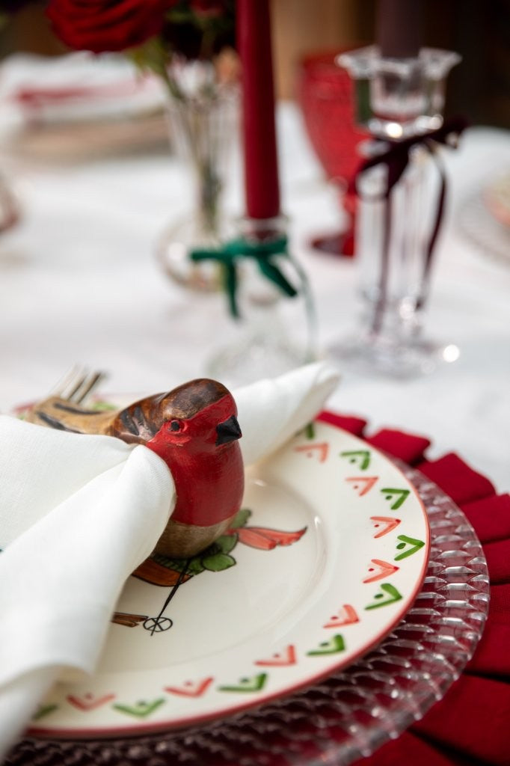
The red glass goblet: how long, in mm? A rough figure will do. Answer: 155
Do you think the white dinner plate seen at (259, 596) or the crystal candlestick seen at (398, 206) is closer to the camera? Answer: white dinner plate
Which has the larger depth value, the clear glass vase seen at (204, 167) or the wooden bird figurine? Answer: clear glass vase
